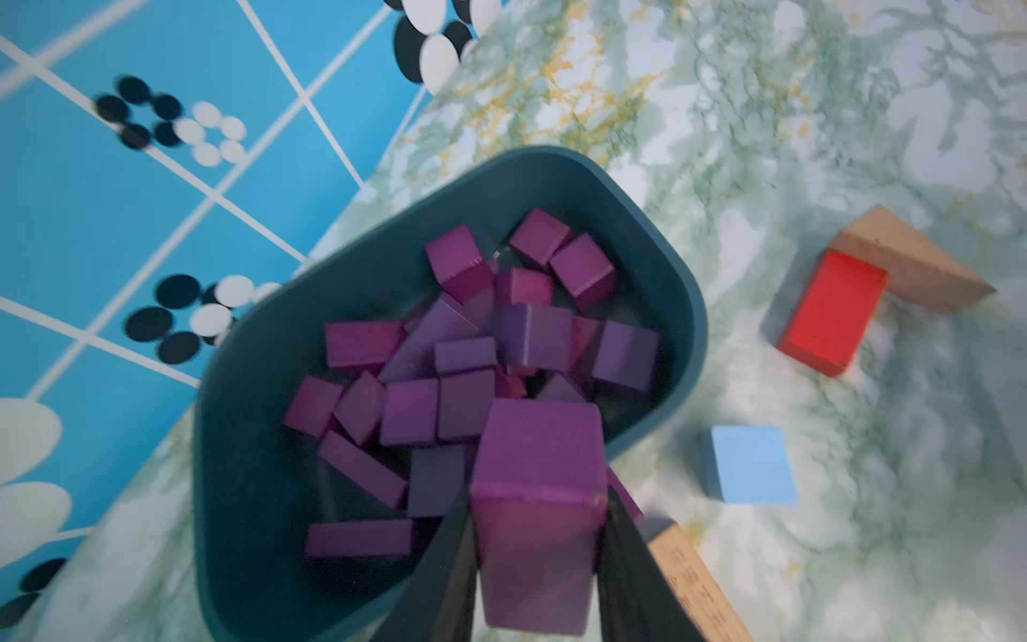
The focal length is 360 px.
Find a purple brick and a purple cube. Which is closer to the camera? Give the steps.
Purple brick: at (369, 473), depth ≈ 19.4 cm
Purple cube: at (539, 466), depth ≈ 8.4 cm
Comparison: 8.4 < 19.4
Closer: purple cube
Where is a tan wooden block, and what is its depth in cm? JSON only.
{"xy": [928, 277], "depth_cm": 18.4}
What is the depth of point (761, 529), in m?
0.172
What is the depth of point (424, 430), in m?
0.182
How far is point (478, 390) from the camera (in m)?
0.179
